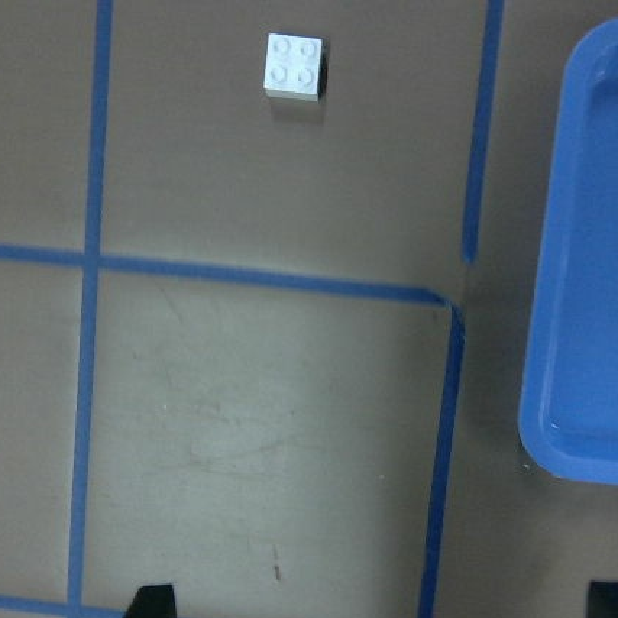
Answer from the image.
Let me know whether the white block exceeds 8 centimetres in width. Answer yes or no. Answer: no
